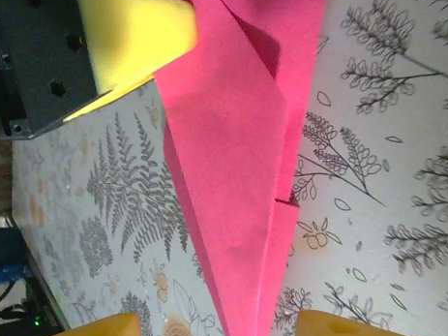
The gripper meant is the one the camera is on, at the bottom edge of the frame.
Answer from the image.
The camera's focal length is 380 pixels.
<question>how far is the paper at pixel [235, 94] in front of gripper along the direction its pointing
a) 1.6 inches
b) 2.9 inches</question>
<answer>b</answer>
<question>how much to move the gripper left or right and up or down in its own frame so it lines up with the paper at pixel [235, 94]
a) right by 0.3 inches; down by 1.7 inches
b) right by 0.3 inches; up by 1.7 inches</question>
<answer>b</answer>
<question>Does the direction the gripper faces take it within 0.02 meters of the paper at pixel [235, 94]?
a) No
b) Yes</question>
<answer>a</answer>
